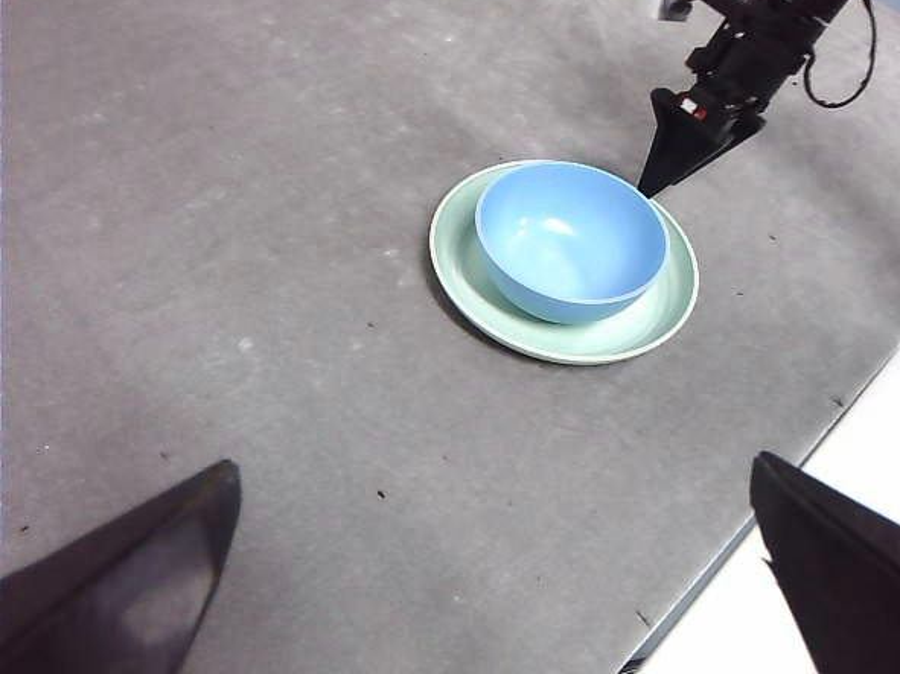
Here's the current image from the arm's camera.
The left-right offset of the plate located at x=644, y=324 with respect to the end effector is four inches right.
The left-right offset of the bowl located at x=573, y=241 with respect to the end effector is two inches right.
The bowl located at x=573, y=241 lies ahead of the gripper tips, along the gripper axis, by sixteen inches.
The camera sees the plate located at x=644, y=324 at a depth of twenty inches.
